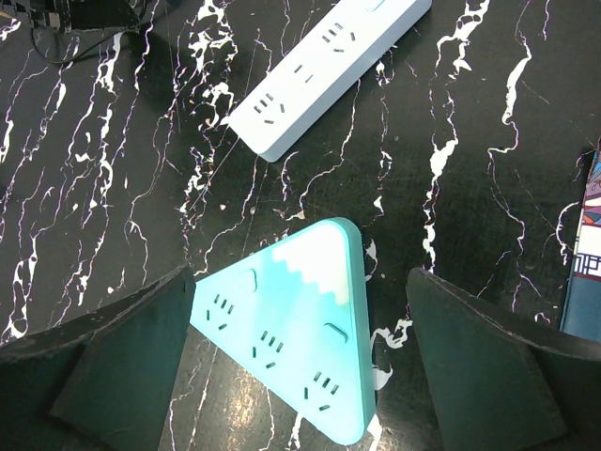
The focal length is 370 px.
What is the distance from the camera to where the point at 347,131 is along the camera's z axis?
0.909 feet

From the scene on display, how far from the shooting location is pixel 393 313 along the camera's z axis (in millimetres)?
249

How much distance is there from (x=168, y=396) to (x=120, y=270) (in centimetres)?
22.7

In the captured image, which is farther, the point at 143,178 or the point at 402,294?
the point at 143,178

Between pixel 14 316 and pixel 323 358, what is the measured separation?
0.311 m

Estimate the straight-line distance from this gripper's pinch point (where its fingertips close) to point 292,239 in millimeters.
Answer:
79

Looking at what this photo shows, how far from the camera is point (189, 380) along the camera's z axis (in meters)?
0.284

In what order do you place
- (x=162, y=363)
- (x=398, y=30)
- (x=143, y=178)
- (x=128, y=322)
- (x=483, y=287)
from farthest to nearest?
1. (x=143, y=178)
2. (x=398, y=30)
3. (x=483, y=287)
4. (x=162, y=363)
5. (x=128, y=322)

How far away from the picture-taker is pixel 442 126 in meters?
0.258

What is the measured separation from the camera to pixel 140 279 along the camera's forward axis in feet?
1.017

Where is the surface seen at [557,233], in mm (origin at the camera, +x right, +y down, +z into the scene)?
(159, 2, 228)

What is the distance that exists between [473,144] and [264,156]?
0.147 metres

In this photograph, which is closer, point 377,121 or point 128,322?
point 128,322

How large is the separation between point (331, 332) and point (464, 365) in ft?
0.411

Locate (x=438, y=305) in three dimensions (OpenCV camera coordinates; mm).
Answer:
(42, 24, 114)

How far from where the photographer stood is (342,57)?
0.843 ft

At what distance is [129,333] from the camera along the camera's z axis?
0.311ft

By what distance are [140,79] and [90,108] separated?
0.060 meters

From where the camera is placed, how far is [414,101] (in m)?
0.266

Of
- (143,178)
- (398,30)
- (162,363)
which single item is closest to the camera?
(162,363)

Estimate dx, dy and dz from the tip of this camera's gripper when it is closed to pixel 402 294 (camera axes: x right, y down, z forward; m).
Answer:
(0.068, 0.025, 0.100)

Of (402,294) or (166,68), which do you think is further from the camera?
(166,68)

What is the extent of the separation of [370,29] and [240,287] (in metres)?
0.198

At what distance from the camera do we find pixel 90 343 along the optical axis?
78 mm

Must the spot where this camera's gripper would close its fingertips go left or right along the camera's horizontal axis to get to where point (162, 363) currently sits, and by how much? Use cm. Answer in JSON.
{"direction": "left", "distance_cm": 4.3}

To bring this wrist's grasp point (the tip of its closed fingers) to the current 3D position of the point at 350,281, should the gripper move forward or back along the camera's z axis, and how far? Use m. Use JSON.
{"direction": "forward", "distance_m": 0.065}

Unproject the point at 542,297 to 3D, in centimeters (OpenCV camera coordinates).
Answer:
(14.7, 4.2, 22.5)
